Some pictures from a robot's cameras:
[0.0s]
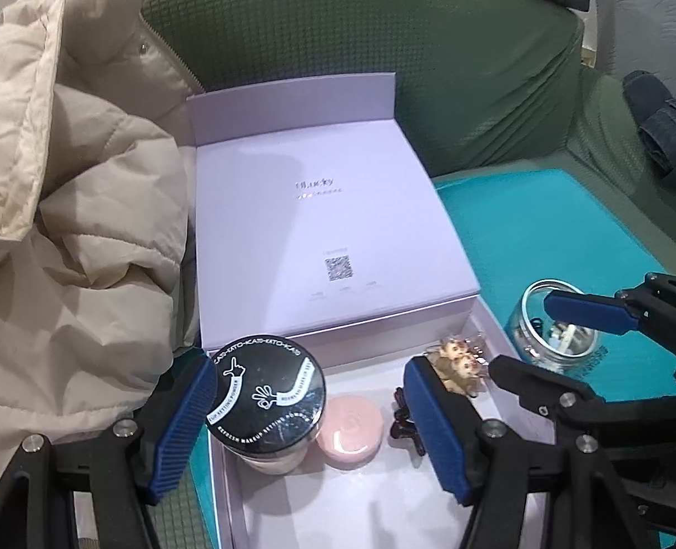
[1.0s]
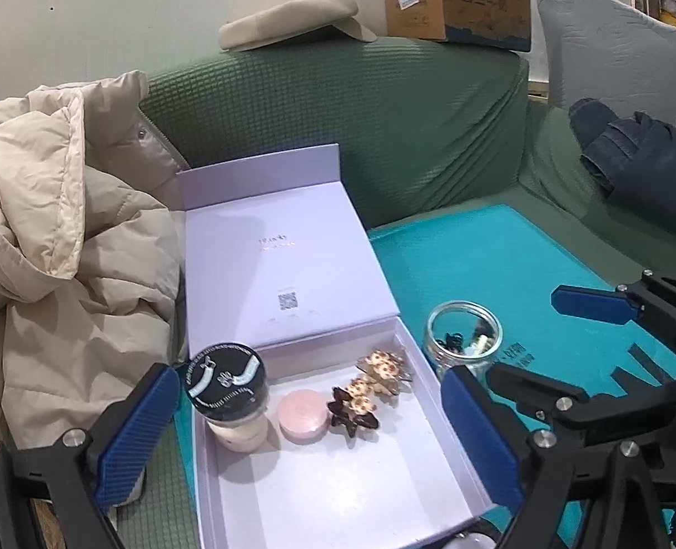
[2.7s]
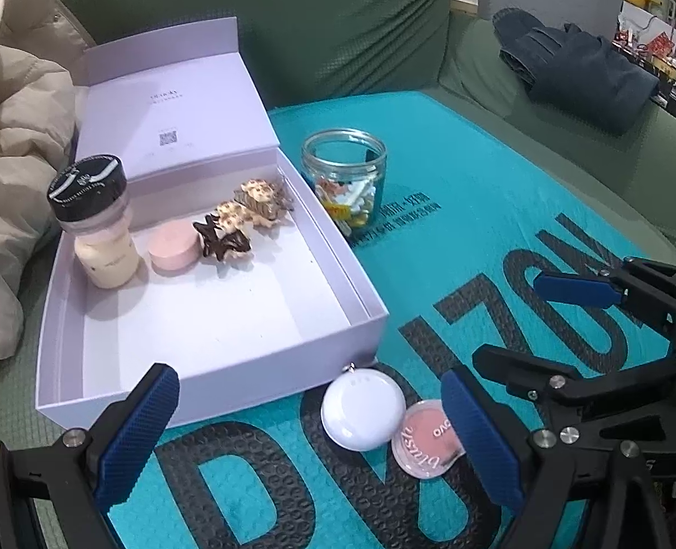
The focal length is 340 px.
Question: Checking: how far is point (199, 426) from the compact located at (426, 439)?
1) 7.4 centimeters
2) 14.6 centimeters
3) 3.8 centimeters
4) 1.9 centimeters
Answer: 2

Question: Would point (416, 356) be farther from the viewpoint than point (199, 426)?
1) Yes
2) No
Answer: 1

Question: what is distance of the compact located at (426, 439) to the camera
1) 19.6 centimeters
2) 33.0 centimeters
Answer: 1

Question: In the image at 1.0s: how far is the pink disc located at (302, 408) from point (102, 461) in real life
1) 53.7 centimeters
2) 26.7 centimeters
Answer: 2

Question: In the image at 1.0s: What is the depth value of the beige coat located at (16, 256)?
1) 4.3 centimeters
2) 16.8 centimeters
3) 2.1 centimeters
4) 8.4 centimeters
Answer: 2

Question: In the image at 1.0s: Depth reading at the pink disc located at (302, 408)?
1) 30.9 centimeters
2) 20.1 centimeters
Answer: 1

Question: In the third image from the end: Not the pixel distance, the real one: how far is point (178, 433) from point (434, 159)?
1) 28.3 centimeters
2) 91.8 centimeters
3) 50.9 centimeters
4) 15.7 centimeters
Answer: 3

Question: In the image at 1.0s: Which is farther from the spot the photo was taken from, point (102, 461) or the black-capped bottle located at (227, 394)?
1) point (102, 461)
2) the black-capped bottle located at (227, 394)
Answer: 2

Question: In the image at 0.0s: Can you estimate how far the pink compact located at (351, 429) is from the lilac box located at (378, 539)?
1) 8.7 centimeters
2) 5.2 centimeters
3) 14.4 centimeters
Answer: 1

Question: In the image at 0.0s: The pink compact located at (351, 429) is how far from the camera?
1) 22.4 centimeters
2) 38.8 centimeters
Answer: 1

